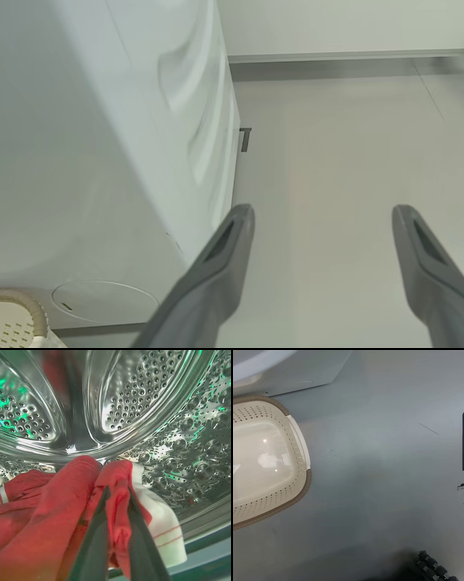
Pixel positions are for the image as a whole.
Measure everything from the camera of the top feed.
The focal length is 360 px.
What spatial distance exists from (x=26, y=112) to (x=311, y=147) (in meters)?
0.539

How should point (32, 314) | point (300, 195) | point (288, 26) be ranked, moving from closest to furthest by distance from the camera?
point (32, 314) < point (300, 195) < point (288, 26)

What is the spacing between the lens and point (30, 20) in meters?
0.216

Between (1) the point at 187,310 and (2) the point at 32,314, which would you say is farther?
(2) the point at 32,314

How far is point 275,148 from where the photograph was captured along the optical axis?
72.7 cm

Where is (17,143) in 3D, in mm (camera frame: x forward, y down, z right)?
(271, -19, -141)

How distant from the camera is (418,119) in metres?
0.718

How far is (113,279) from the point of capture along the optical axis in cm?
38.2

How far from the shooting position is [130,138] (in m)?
0.266

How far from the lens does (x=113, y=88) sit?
24.8 centimetres

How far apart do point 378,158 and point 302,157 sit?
5.93 inches

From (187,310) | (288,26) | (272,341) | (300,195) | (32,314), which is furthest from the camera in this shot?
(288,26)

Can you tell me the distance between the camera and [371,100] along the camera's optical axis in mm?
810

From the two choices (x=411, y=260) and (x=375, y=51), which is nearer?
(x=411, y=260)

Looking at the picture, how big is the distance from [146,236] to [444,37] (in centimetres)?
79.4

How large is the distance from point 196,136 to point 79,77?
8.25 inches

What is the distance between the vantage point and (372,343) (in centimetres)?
38.4

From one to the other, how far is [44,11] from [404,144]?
627 mm

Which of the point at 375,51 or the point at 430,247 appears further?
the point at 375,51

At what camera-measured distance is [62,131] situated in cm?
26.2

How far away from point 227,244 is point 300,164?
1.975 ft

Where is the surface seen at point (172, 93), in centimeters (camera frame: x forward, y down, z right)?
(36.6, -7.7, -5.4)

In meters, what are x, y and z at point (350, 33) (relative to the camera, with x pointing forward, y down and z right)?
(0.783, -0.317, 0.265)
